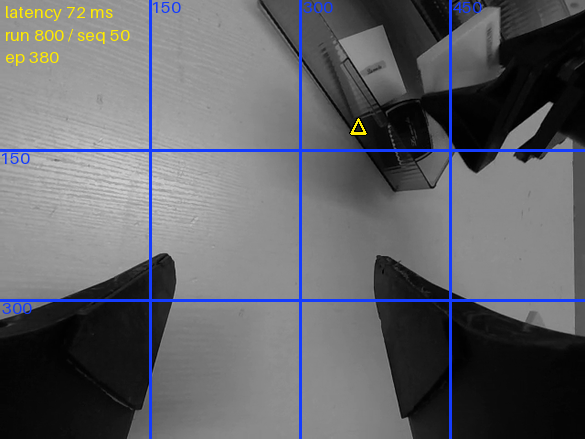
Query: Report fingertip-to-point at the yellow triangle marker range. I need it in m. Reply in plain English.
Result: It measures 0.250 m.
